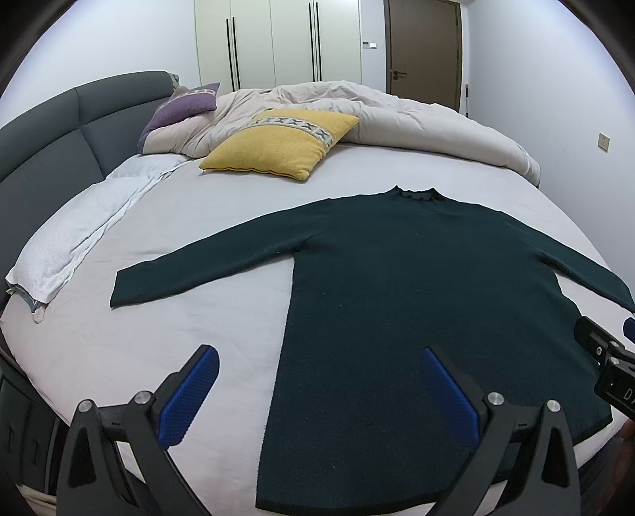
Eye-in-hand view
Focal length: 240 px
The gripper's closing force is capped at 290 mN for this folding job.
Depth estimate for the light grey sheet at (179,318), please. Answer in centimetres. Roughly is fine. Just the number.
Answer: 28
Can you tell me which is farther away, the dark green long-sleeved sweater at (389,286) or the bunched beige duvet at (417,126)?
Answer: bunched beige duvet
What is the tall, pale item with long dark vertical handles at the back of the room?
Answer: A wardrobe
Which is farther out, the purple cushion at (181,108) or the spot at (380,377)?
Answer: purple cushion at (181,108)
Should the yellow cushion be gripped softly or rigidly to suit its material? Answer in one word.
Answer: Softly
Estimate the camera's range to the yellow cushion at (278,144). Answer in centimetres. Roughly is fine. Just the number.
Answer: 58
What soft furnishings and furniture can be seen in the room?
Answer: Bed, cushions, pillow, duvet, wardrobe, bedside cabinet
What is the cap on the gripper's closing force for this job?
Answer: 290 mN
